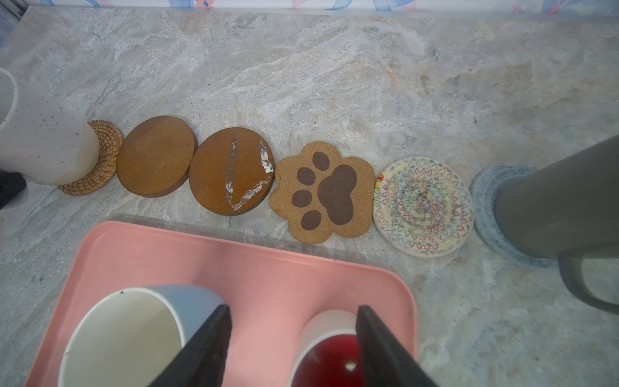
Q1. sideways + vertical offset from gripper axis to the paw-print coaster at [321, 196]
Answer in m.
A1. Right 0.029 metres, then down 0.033 metres.

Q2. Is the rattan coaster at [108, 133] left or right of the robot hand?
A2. Left.

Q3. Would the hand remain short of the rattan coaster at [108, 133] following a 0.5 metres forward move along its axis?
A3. Nope.

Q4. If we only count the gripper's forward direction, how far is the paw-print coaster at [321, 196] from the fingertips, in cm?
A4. ~17.1 centimetres.

